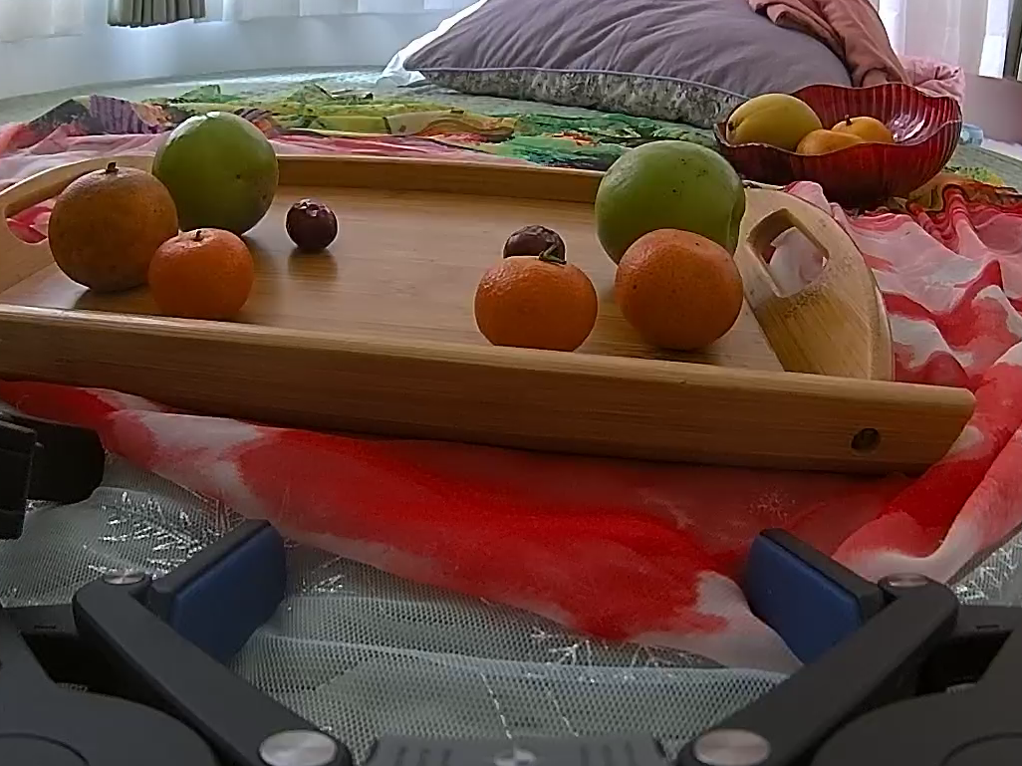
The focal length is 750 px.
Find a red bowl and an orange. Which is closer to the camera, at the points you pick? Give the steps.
Red bowl: pixel (862, 174), depth ~ 49.1 cm
Orange: pixel (678, 287), depth ~ 21.7 cm
Depths: 21.7 < 49.1
Answer: orange
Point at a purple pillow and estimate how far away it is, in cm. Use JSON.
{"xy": [579, 31], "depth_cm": 97.8}
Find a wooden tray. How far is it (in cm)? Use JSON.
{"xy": [336, 373], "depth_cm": 18.0}
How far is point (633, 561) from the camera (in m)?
0.140
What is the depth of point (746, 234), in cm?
32.3
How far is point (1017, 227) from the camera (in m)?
0.422
